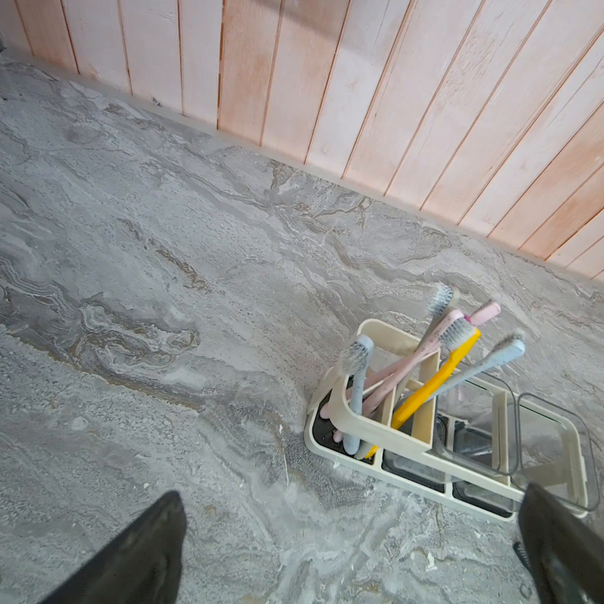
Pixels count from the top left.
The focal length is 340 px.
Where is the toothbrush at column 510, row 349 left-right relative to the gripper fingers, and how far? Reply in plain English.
Roughly 9.5 cm right for the toothbrush at column 510, row 349.
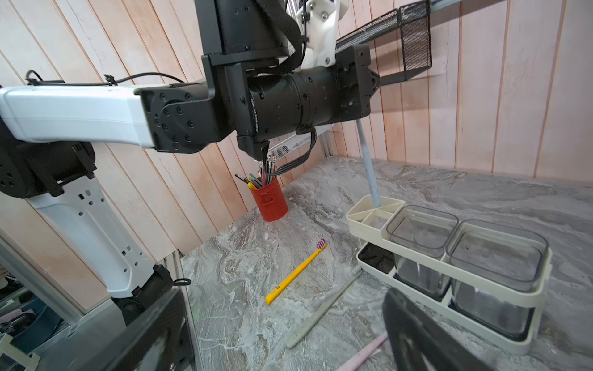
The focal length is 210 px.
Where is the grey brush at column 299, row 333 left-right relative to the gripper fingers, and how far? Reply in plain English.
Roughly 2.4 cm right for the grey brush at column 299, row 333.
